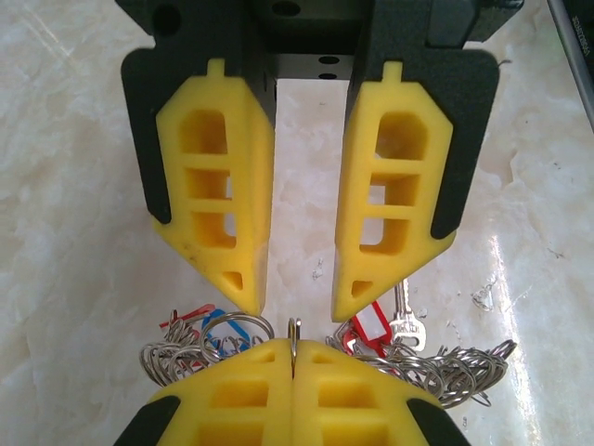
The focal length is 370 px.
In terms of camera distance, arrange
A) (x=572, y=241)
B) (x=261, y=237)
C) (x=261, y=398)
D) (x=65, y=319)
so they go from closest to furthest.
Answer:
(x=261, y=398)
(x=261, y=237)
(x=572, y=241)
(x=65, y=319)

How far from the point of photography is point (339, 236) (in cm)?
9.3

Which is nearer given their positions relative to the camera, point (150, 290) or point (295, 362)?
point (295, 362)

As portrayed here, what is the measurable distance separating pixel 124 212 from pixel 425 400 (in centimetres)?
30.4

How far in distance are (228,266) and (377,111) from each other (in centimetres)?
5.1

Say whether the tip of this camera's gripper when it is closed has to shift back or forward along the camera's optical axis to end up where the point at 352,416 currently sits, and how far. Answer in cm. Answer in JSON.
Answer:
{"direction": "back", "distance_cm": 3.5}

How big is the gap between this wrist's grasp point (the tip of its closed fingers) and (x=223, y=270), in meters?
0.029

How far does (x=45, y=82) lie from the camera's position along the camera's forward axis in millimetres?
389

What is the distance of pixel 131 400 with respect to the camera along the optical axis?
25.6 cm

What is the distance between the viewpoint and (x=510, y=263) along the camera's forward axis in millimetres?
252

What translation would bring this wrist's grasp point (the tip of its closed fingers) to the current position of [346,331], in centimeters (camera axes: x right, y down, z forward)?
(3.7, 3.8, 15.6)

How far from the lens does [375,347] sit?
0.793ft

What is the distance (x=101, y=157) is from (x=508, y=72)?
37.1 cm

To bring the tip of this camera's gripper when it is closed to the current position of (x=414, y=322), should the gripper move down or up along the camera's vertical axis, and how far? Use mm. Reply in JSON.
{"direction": "down", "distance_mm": 31}

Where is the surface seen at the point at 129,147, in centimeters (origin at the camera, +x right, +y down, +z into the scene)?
(-15.1, -7.4, 34.0)

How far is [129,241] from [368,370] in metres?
0.274

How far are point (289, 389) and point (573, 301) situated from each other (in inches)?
9.98

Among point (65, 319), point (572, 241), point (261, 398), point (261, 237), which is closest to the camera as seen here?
point (261, 398)

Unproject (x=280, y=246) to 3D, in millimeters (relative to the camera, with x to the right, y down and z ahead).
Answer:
(-8, 16, 282)

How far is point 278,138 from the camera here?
319 mm

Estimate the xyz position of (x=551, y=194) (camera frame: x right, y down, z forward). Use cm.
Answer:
(19.2, -2.3, 26.5)

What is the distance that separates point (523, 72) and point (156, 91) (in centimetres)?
33.8

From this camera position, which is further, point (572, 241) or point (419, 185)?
point (572, 241)

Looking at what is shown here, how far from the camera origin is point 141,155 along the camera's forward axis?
8.3 centimetres

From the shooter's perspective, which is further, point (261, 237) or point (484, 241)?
point (484, 241)

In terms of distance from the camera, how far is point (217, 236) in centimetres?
9.9

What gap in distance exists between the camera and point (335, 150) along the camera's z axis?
0.306m
